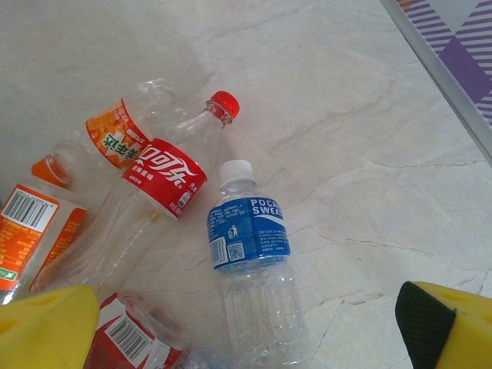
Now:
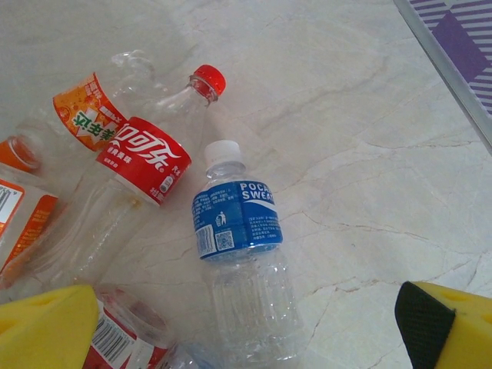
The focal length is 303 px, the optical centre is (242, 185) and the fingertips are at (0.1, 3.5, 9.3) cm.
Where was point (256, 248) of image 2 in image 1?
[265, 259]
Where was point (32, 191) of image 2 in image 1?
[66, 204]
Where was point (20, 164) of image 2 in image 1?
[55, 179]
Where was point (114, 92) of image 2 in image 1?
[139, 116]
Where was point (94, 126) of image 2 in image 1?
[121, 146]
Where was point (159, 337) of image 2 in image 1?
[175, 339]
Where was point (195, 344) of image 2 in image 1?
[208, 349]
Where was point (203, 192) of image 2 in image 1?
[217, 207]
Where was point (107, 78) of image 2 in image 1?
[133, 104]
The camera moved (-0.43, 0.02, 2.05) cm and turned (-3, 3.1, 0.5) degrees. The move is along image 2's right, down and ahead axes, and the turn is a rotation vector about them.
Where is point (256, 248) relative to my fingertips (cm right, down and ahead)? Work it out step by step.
In image 1: (265, 259)
Lens distortion: small
With the camera's turn undone = (265, 259) rotated by (3, -3.1, -0.5) degrees = (249, 242)
Shift in x = 249 - 256 = -7 px, too small to triangulate
Estimated depth: about 20.4 cm
Right of the camera = (x - centre x) * depth / focal length = (256 - 242) * 20.4 / 303 = 0.9 cm
Down from the camera = (y - centre y) * depth / focal length = (248 - 185) * 20.4 / 303 = 4.2 cm
From the fingertips = (right, down, depth) - fingertips = (0.9, 4.2, 20.4) - (0.1, 3.5, 9.3) = (0.8, 0.7, 11.1) cm
Would closing now pinch that exact spot? no
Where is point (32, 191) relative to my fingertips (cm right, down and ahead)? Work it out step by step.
In image 1: (66, 204)
Lens distortion: small
With the camera's turn undone = (66, 204) rotated by (3, -3.1, -0.5) degrees = (44, 190)
Shift in x = 44 - 32 = 12 px
Pixels from centre = 44 - 242 = -198 px
Depth = (focal length * move right - pixels from centre * move ahead) / shift = (303 * (-0.43) - (-198) * 2.05) / 12 = (-130.29 - (-405.9)) / 12 = 275.61 / 12 = 23.0 cm
Right of the camera: about -16.1 cm
Down from the camera: about 0.4 cm
From the fingertips = (right, down, depth) - fingertips = (-16.1, 0.4, 23.0) - (0.1, 3.5, 9.3) = (-16.2, -3.1, 13.7) cm
Would closing now pinch that exact spot? no
